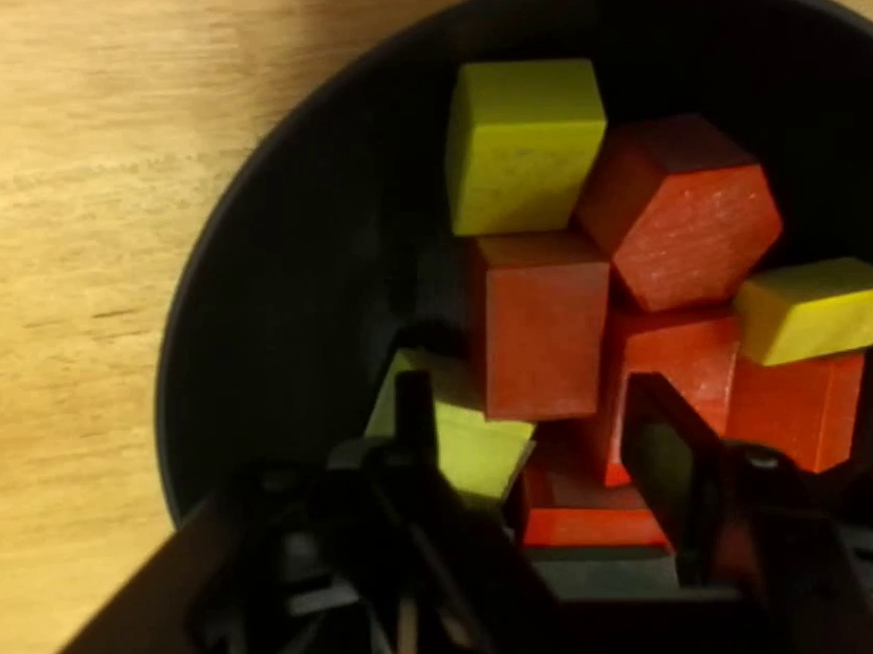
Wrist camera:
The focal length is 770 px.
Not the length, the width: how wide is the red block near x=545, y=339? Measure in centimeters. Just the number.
2.8
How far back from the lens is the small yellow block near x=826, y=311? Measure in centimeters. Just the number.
16.6
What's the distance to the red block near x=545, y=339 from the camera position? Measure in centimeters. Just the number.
16.9
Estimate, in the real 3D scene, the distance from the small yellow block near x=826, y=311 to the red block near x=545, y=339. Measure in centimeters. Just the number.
6.0
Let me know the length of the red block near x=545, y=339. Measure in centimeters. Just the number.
4.3
